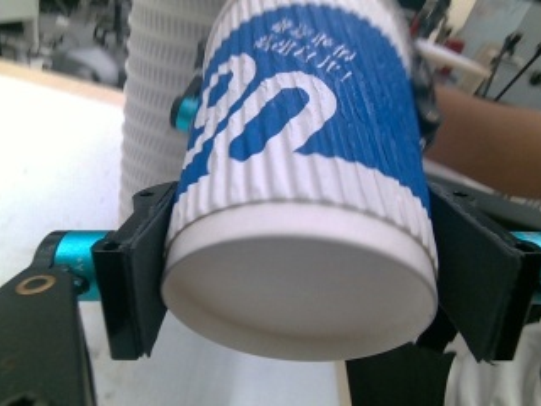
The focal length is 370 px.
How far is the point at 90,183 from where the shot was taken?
1.212 ft

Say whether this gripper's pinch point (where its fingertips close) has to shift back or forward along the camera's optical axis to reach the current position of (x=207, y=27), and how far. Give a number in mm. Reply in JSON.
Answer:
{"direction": "forward", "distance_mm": 94}

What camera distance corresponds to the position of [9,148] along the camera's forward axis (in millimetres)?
382

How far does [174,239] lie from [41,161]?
14.65 inches

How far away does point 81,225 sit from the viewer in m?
0.316

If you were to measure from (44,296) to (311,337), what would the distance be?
0.198 feet

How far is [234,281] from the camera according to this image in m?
0.078

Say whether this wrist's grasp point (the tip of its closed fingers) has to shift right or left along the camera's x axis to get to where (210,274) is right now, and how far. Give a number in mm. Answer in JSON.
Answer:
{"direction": "left", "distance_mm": 21}

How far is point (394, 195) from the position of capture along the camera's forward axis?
0.248ft

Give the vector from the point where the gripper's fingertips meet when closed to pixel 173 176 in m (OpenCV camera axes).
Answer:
(-0.075, -0.026, 0.139)

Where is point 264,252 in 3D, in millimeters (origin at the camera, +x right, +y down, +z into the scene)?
(-1, 10, 70)

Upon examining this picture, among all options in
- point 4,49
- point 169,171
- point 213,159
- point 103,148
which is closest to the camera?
point 213,159

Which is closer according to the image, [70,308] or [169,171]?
[70,308]

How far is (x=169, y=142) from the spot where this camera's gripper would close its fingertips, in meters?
0.153

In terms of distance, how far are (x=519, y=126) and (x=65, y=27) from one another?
3548 millimetres

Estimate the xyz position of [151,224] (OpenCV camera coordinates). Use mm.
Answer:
(-27, 5, 82)

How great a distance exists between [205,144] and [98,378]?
0.643 feet

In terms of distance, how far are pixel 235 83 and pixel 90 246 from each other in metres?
0.052

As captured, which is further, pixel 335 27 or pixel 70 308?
pixel 335 27

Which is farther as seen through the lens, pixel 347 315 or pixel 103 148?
pixel 103 148

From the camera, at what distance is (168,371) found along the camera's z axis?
231 mm

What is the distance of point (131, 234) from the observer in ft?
0.252

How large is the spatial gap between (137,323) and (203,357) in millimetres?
187

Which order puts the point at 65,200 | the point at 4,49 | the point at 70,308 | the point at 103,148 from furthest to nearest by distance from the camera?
the point at 4,49 > the point at 103,148 > the point at 65,200 > the point at 70,308

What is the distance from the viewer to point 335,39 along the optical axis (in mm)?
97

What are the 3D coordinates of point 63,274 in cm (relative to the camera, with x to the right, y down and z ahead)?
(-4.0, 1.4, 6.9)

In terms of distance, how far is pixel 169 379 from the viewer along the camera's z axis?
0.746ft
